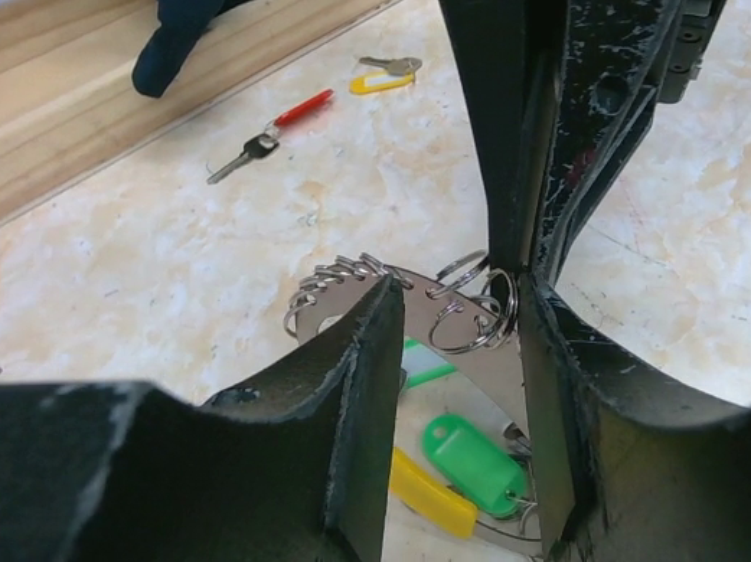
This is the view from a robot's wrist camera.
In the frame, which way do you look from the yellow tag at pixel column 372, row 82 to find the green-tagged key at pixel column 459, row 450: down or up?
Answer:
Down
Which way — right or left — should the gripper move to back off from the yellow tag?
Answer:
Right
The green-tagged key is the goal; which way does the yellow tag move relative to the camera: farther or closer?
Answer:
Closer
